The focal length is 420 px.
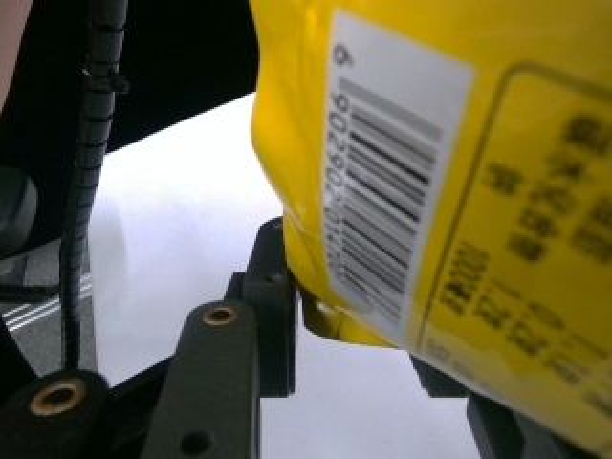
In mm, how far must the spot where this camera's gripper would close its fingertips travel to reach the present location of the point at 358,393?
116

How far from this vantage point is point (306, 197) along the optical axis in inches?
2.79

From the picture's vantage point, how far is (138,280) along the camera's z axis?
28.8 centimetres

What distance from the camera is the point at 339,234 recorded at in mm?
68

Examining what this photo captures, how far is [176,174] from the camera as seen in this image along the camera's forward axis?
0.360 m

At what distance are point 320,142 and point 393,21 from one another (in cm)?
1.8

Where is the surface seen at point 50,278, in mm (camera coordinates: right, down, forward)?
(-761, 145, 1245)

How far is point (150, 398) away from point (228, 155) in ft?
1.004

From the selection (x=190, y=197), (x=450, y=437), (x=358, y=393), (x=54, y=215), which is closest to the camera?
(x=450, y=437)

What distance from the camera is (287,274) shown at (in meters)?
0.090

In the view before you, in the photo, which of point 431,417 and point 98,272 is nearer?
point 431,417

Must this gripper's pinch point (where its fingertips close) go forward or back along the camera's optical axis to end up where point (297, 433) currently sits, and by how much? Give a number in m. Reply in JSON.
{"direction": "forward", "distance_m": 0.083}

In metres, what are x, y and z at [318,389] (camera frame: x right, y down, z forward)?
(0.006, 0.080, 0.207)

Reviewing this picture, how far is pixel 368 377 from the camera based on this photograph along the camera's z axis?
0.205 meters

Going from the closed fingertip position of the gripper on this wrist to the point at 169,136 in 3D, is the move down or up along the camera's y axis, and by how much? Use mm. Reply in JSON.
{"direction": "up", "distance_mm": 96}

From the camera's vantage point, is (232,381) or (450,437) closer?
(232,381)

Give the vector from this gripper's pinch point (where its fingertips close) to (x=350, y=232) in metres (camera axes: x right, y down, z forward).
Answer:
(-0.004, -0.006, -0.048)

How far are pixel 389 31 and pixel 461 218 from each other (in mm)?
24

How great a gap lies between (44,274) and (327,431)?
1.340m

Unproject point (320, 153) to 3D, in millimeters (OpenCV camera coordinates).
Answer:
(2, -11, 60)

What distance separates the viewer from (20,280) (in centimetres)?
125.8

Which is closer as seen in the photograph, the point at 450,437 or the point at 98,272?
the point at 450,437

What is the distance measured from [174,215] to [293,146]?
275 millimetres

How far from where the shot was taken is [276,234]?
10.8 centimetres

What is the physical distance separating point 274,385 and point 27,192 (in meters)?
0.256

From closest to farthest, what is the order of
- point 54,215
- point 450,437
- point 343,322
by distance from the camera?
point 343,322, point 450,437, point 54,215

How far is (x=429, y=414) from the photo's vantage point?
0.187 metres
